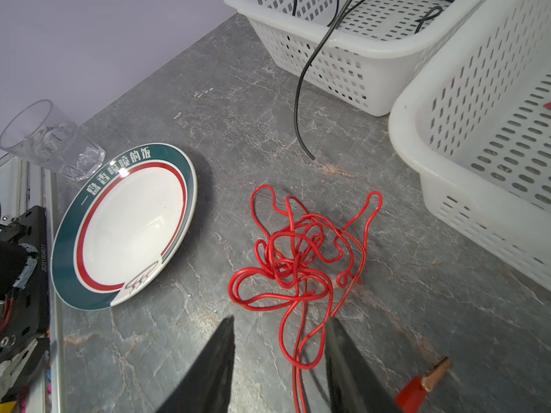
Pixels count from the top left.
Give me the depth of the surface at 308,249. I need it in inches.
8.4
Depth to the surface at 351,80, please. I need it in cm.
22.6
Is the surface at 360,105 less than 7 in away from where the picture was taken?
No
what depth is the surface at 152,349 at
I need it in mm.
229
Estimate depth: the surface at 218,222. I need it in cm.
26.7
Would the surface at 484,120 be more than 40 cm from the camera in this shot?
No
